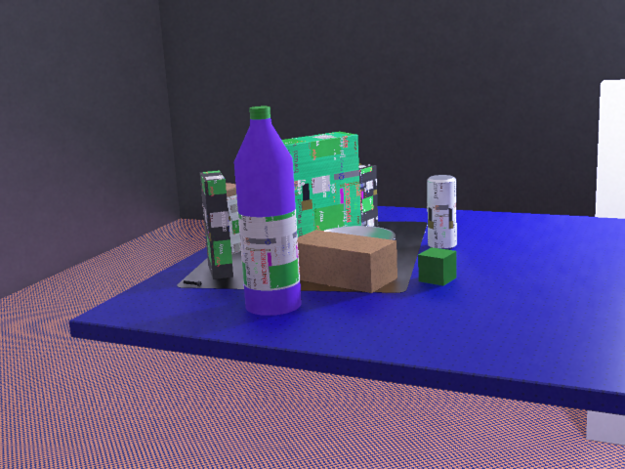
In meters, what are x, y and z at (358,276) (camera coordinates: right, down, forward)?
(0.075, 0.067, 1.316)

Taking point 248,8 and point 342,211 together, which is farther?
point 248,8

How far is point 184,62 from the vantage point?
5.360 m

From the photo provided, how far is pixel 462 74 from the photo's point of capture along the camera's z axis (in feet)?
15.175

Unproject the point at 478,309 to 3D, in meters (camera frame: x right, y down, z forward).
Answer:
(0.249, 0.112, 1.221)

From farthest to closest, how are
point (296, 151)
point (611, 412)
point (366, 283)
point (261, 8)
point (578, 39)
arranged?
point (261, 8)
point (578, 39)
point (296, 151)
point (366, 283)
point (611, 412)

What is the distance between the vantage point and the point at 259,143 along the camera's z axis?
1.188 metres

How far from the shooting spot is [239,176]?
3.944ft

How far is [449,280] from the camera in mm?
1345

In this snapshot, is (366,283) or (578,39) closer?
(366,283)

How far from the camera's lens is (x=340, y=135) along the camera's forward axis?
1.571m

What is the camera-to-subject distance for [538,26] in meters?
4.387

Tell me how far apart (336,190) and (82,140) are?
11.444 ft

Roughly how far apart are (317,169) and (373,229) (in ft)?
0.525

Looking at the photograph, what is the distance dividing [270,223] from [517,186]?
12.087 ft

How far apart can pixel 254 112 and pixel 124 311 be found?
0.383m

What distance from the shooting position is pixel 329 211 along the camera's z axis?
5.148 feet
